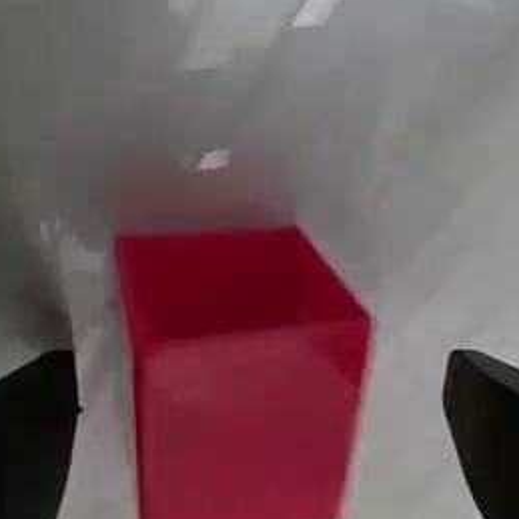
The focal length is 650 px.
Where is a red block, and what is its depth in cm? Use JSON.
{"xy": [231, 391], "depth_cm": 8.7}
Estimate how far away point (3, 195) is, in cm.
9.8
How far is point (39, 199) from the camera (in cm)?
10.0
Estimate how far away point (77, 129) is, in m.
0.10
